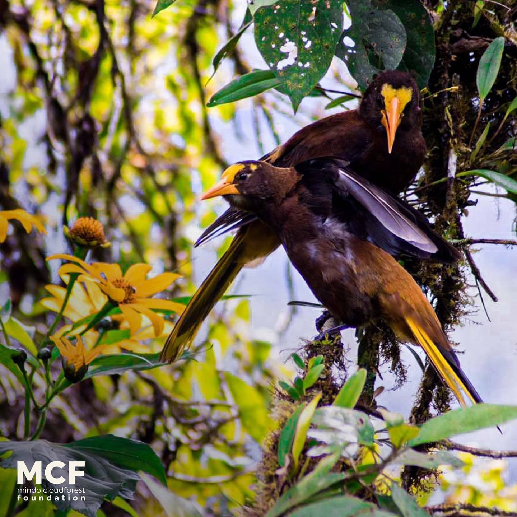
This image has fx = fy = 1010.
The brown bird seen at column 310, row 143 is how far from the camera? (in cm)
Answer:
98.8 cm, roughly.
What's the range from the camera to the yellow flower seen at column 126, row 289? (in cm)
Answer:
Close to 90.8 cm.
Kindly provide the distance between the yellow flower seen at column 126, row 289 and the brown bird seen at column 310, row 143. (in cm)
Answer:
Roughly 23.3 cm in a straight line.
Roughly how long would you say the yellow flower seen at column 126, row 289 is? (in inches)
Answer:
4.9 in.
